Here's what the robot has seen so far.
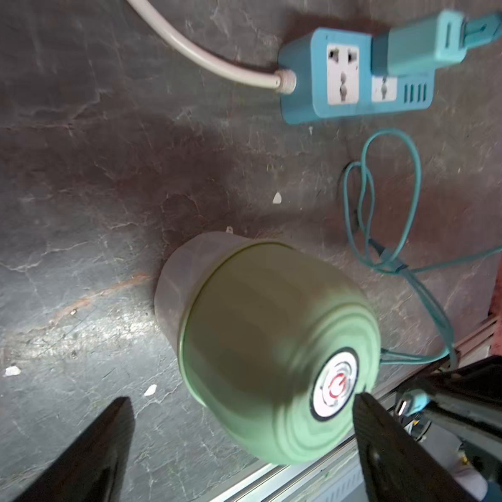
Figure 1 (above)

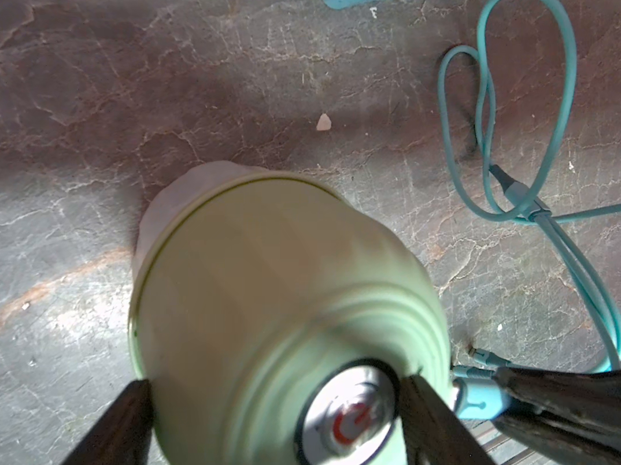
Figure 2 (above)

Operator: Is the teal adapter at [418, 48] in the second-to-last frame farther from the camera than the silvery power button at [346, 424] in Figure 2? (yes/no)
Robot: Yes
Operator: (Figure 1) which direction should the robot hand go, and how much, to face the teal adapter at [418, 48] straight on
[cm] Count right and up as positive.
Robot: (11.2, 11.4)
